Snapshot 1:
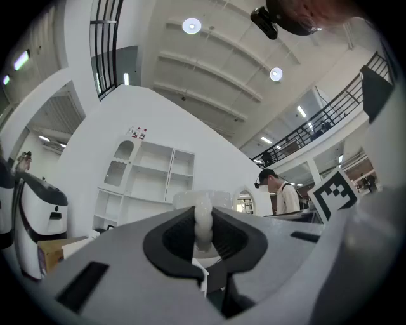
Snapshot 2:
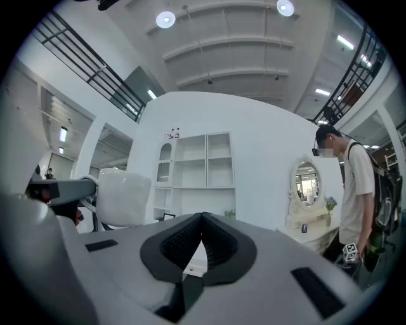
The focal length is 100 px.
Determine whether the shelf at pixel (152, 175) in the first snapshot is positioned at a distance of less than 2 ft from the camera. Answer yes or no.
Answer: no
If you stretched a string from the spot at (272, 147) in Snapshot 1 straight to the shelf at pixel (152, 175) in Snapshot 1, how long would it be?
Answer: around 16.5 ft
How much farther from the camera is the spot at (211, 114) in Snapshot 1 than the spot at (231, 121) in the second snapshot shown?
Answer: 14.2 ft
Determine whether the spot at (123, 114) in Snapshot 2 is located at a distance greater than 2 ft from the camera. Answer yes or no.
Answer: yes
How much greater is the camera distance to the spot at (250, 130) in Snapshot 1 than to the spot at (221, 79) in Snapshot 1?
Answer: around 5.2 ft
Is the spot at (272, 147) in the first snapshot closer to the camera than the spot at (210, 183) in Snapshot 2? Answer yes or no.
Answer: no
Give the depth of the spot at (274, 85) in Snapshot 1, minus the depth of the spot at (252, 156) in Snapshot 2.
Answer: 9.0 ft
